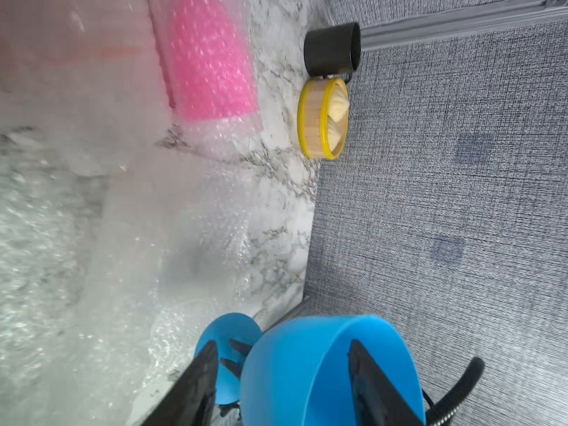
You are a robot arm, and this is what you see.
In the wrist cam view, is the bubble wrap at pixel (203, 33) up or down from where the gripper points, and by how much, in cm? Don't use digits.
up by thirteen centimetres
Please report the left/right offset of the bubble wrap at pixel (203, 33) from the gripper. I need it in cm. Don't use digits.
left by six centimetres
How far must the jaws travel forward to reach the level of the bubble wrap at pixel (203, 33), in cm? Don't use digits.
eighteen centimetres
